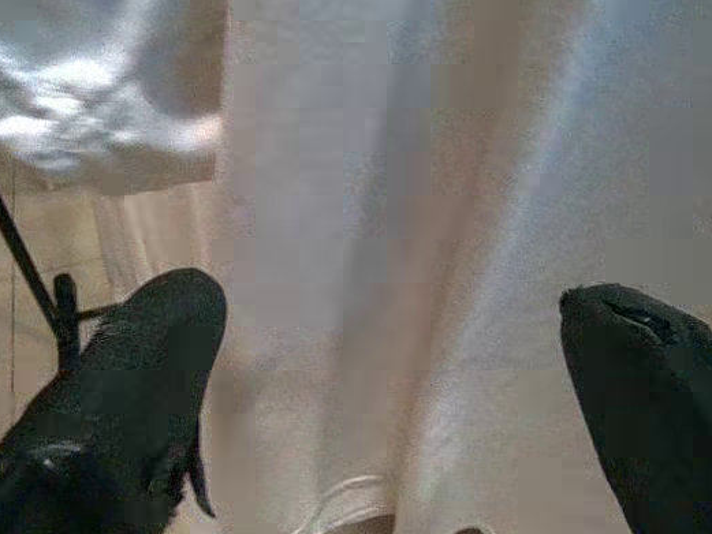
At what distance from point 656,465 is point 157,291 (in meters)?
0.074

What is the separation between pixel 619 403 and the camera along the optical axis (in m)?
0.081

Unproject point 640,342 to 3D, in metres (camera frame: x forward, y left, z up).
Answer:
(0.079, -0.040, -0.011)

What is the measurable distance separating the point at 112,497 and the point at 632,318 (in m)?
0.074

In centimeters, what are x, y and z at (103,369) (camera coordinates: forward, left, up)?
(6.8, 3.1, -1.3)

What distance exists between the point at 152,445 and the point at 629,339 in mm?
67

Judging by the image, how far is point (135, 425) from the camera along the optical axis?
6.6cm

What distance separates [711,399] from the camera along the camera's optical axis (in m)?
0.067

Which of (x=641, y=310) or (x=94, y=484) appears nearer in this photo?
(x=94, y=484)

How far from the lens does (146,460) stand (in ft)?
0.221

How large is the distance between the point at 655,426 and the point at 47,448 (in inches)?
2.85

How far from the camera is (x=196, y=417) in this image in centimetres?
8.5

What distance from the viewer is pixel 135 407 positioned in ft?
0.219

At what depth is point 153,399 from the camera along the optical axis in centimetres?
7.0

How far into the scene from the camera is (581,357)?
3.82 inches

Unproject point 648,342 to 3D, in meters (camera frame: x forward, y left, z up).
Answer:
(0.078, -0.041, -0.010)

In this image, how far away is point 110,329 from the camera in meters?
0.078
